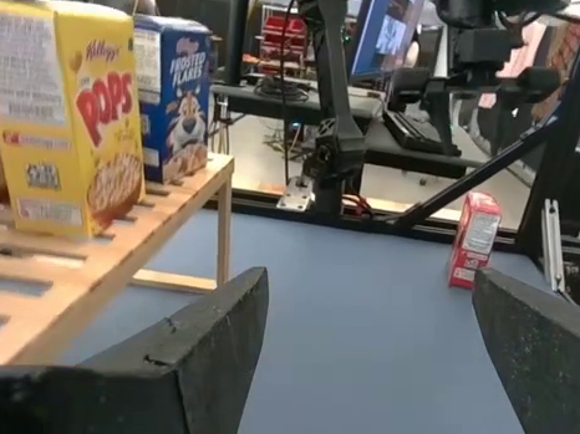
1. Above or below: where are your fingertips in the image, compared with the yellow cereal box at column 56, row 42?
below
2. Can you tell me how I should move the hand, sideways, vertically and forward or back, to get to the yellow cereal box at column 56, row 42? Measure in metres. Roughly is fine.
0.14 metres left, 0.07 metres up, 0.11 metres forward
